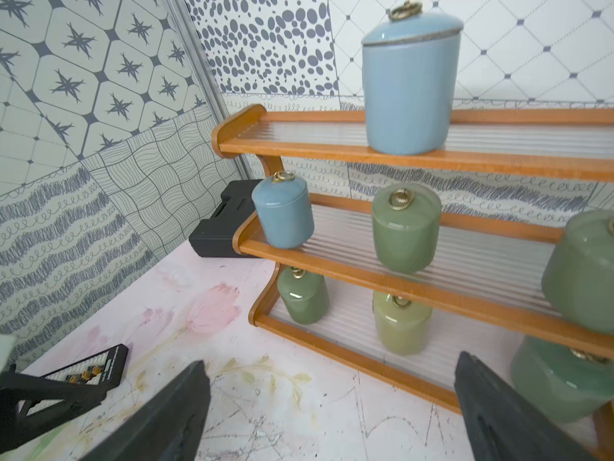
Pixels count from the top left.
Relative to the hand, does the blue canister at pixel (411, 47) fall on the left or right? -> Right.
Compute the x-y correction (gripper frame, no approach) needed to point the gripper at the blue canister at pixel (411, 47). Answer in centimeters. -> Right: 6 centimeters, then up: 11 centimeters.
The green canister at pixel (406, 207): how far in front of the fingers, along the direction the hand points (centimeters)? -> ~18 centimeters.
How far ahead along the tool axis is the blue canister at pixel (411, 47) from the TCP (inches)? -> ~6 inches.
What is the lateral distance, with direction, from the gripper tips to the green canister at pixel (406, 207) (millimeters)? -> Right: 77 millimeters.
